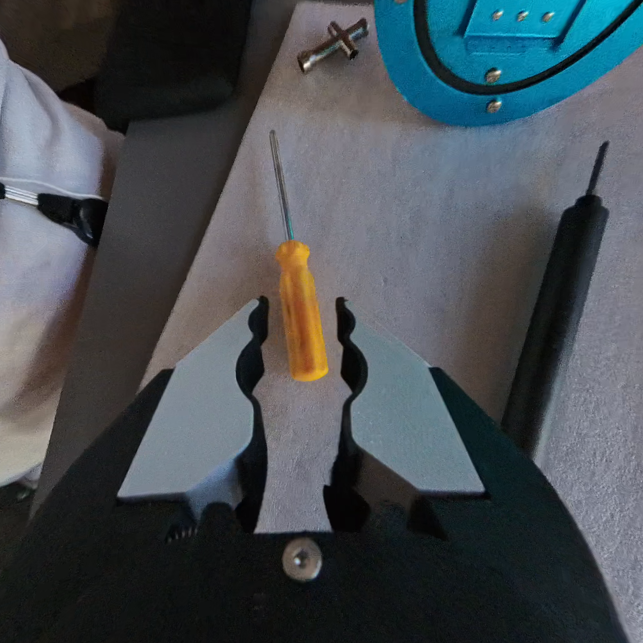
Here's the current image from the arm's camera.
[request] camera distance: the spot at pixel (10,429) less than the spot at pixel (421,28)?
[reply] No
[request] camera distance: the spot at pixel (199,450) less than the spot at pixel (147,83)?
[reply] Yes
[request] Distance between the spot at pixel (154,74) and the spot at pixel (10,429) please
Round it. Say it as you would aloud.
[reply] Twenty-five centimetres
